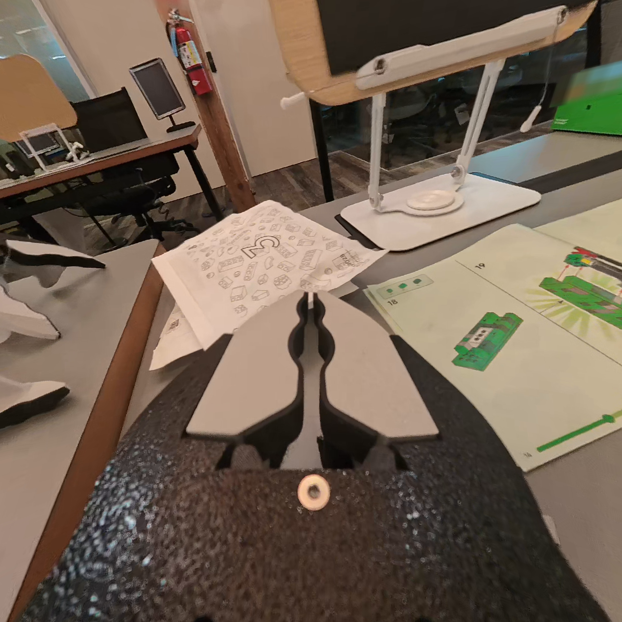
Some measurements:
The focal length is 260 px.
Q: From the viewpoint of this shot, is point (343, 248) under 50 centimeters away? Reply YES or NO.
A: YES
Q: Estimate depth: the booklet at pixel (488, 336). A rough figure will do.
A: 20 centimeters from the camera.
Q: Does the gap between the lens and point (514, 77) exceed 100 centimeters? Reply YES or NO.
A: YES
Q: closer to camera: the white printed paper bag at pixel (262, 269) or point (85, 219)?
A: The white printed paper bag at pixel (262, 269) is the nearer one.
